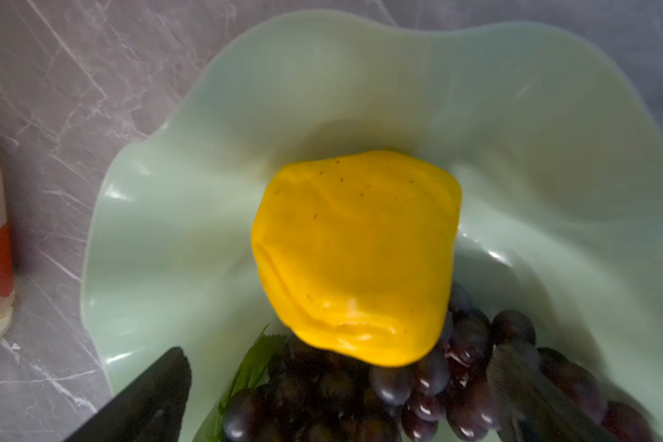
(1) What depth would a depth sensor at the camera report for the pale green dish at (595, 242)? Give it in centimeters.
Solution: Roughly 10.6 centimeters.
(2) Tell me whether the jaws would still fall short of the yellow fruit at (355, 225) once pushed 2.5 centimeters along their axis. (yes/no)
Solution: No
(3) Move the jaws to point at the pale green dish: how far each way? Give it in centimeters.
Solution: Move 8.9 centimeters to the right and 2.5 centimeters up to align with the pale green dish.
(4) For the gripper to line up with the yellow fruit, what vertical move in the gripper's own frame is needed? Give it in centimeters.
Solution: Go 4.0 centimeters up.
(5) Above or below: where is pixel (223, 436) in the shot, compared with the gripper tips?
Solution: In the shot, pixel (223, 436) is below the gripper tips.
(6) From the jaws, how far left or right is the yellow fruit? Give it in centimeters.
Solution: 0.5 centimeters to the right.
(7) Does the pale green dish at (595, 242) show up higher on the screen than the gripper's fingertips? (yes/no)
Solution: Yes.
